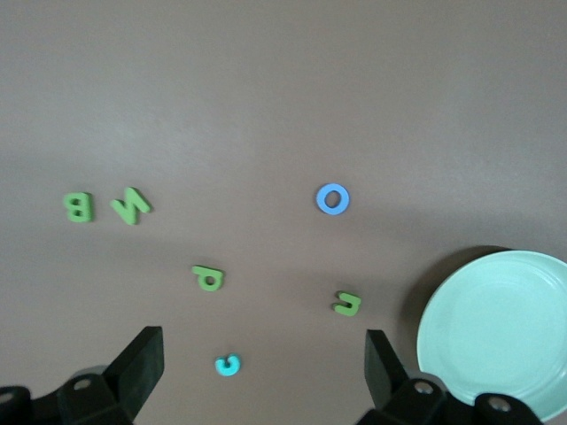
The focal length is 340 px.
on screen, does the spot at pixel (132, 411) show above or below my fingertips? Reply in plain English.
The spot at pixel (132, 411) appears below the fingertips in the 2D image.
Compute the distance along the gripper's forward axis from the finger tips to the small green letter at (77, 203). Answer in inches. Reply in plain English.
Moving straight along its axis, the tool tip reaches the level of the small green letter at (77, 203) after 8.1 inches.
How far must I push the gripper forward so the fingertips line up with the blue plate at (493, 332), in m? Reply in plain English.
The gripper's remaining advance to be level with the blue plate at (493, 332) is 0.210 metres.
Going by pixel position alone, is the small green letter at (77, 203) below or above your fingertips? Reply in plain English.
In the image, the small green letter at (77, 203) is above the fingertips.
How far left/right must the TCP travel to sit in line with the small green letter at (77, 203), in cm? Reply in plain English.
The left-right offset of the small green letter at (77, 203) with respect to the end effector is 21.3 centimetres left.
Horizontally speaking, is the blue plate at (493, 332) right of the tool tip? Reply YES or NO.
YES.
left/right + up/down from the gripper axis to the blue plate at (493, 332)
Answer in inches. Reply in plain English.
The sideways and vertical offset from the gripper's axis to the blue plate at (493, 332) is 9.5 inches right and 3.4 inches down.
